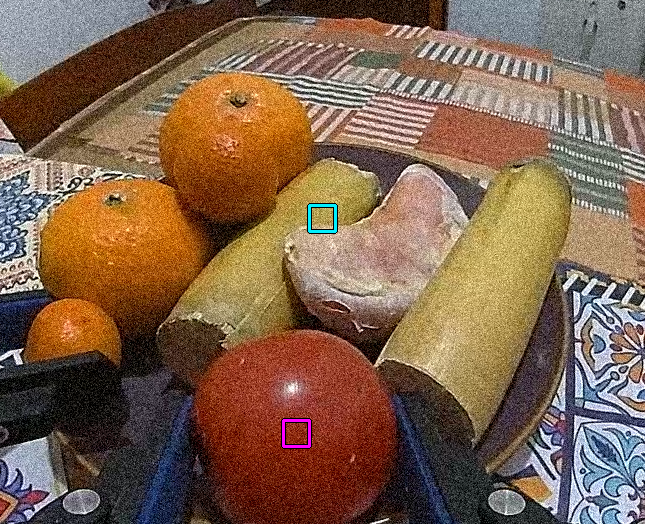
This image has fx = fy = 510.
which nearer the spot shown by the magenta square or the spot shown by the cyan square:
The spot shown by the magenta square
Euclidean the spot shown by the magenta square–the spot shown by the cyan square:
9cm
